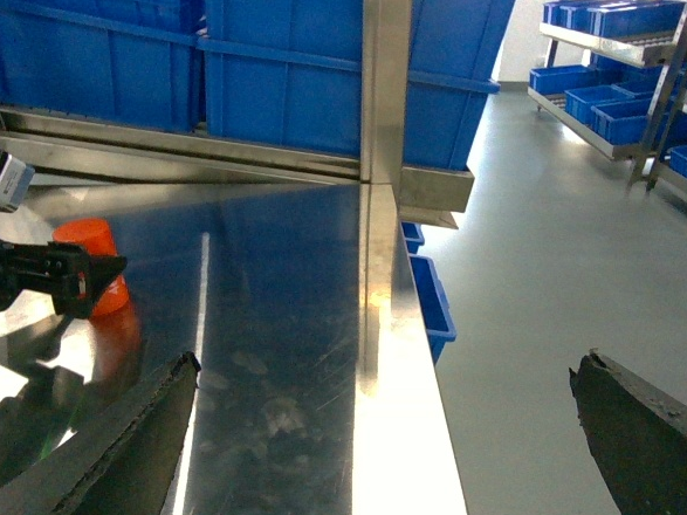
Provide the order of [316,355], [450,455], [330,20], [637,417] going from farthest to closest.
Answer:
[330,20] > [316,355] > [450,455] > [637,417]

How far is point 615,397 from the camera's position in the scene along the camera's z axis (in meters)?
0.083

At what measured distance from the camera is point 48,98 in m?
0.812

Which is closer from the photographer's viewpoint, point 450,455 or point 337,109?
point 450,455

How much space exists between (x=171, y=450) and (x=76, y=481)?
0.026 metres

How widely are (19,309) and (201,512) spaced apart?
30.5cm

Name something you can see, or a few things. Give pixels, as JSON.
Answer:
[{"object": "capacitor", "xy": [103, 302]}]

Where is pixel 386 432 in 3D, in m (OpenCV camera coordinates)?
(0.031, 0.124, 0.332)

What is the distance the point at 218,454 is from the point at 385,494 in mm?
114

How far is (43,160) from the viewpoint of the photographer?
729mm

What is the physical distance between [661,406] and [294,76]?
74.0cm

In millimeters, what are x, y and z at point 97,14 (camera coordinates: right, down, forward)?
(-392, -388, 745)

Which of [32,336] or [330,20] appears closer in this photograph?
[32,336]

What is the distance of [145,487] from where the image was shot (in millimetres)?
84

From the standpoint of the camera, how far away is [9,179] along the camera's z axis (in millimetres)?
353

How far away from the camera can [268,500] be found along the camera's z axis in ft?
0.941

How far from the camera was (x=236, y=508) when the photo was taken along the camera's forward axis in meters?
0.282

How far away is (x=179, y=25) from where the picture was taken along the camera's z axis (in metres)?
0.748
